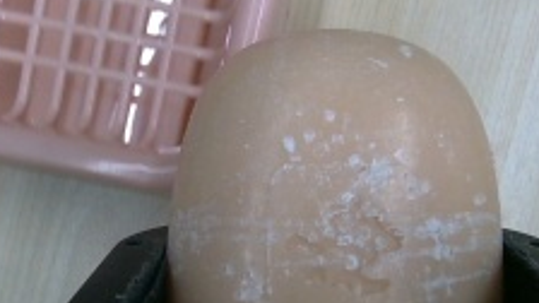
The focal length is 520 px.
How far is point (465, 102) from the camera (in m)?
0.083
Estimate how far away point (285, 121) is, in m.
0.075
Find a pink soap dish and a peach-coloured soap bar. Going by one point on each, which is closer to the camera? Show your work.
Pink soap dish: at (61, 42), depth ≈ 13.8 cm
Peach-coloured soap bar: at (335, 220), depth ≈ 7.3 cm
Compare the depths: 7.3 < 13.8
Closer: peach-coloured soap bar
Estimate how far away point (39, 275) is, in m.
0.150
